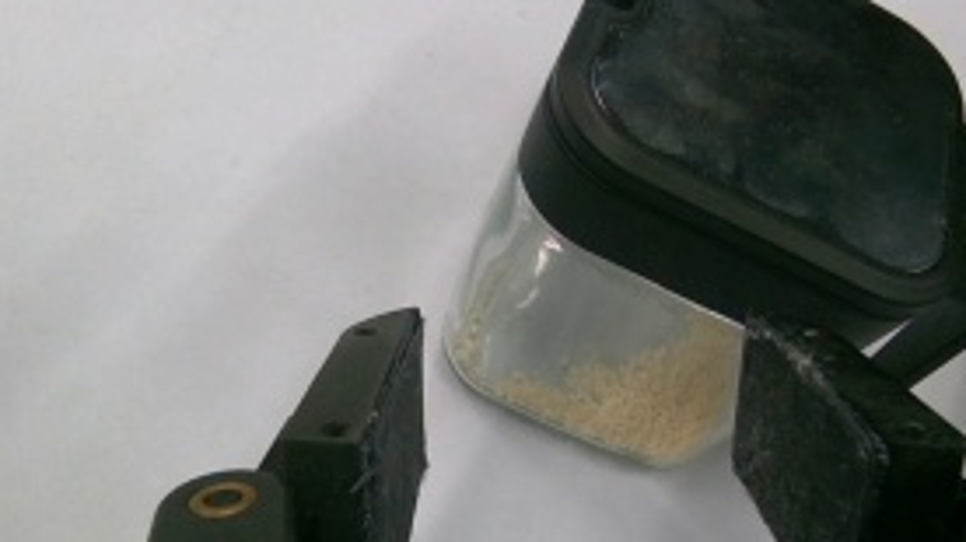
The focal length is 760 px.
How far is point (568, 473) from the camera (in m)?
0.184
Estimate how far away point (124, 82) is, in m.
0.198
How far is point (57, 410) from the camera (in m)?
0.157
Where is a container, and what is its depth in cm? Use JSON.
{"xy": [757, 176], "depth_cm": 12.8}
